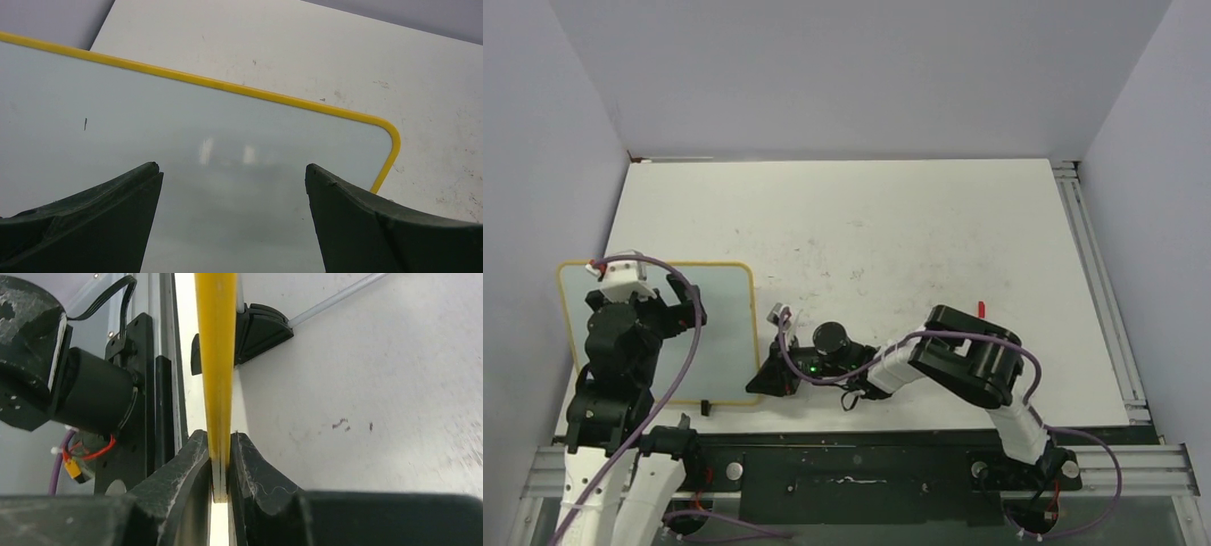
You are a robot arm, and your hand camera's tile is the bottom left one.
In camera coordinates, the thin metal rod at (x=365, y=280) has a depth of 19 cm.
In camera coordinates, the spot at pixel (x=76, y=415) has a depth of 25 cm.
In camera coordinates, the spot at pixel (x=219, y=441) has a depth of 9 cm.
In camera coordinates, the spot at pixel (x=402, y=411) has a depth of 16 cm.
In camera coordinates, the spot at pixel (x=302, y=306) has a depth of 22 cm.
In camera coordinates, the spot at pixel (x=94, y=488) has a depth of 28 cm.
